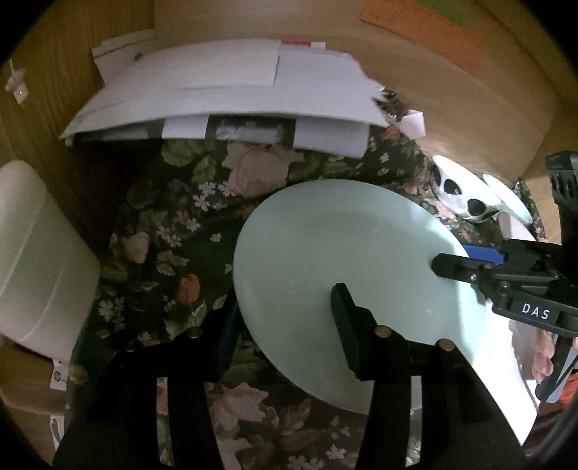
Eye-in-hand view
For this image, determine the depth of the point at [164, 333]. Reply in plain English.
The estimated depth of the point at [164, 333] from the camera is 13.4 centimetres.

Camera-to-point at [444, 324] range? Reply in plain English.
As far as I can tell, the point at [444, 324] is 11.4 centimetres from the camera.

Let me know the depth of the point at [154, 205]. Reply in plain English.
The estimated depth of the point at [154, 205] from the camera is 16.4 centimetres.

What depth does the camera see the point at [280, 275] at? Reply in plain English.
The point at [280, 275] appears at a camera distance of 12.1 centimetres.

